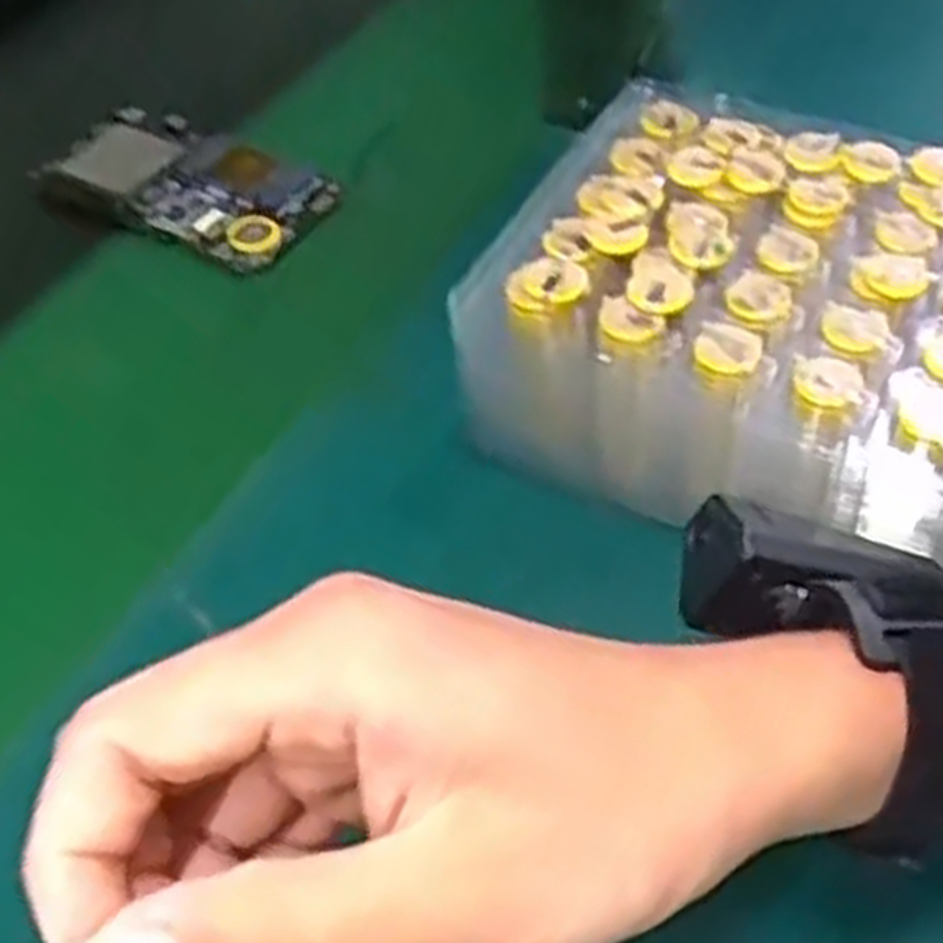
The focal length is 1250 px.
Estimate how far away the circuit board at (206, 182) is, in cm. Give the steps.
Opposite edges: (35, 174), (340, 195)
True size ≈ 12.9 cm
Apparent size = √((340 - 35)² + (195 - 174)²) = 306 px
Distance = focal length · true size / apparent size = 1250 · 12.9 / 306 = 52.7 cm
